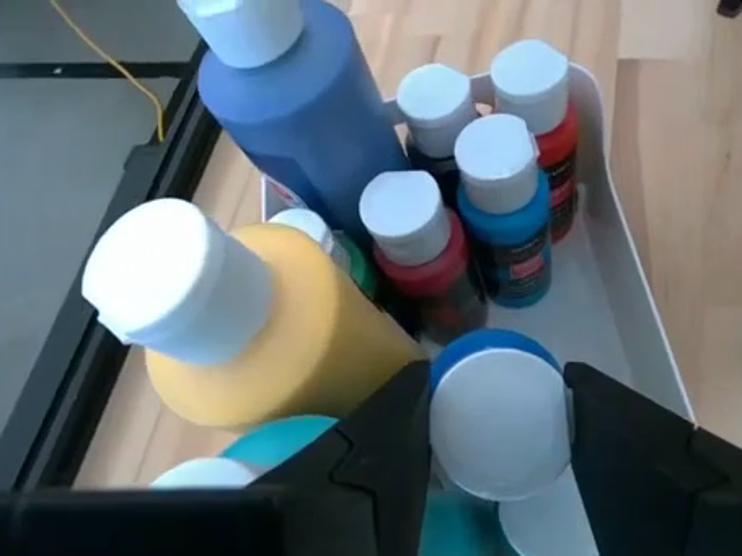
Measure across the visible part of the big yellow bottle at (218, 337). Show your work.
True size ≈ 4.8 cm
Opposite edges: (161, 395), (313, 242)
Apparent size = √((313 − 161)² + (395 − 242)²) = 216 px
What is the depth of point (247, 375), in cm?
10.9
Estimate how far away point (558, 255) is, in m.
0.258
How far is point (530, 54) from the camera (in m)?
0.183
